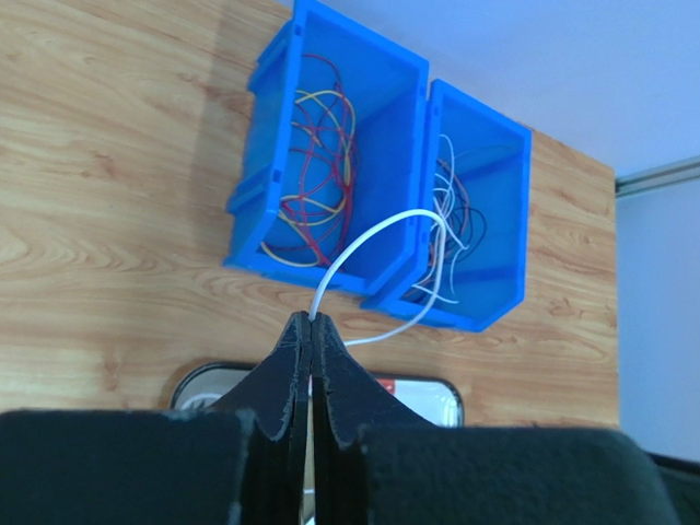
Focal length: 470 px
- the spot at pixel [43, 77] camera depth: 387mm
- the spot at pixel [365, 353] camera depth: 536mm
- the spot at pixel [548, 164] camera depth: 777mm
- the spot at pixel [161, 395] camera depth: 408mm
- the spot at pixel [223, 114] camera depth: 477mm
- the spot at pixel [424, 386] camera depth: 560mm
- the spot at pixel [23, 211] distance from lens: 366mm
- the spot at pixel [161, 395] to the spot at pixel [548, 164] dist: 667mm
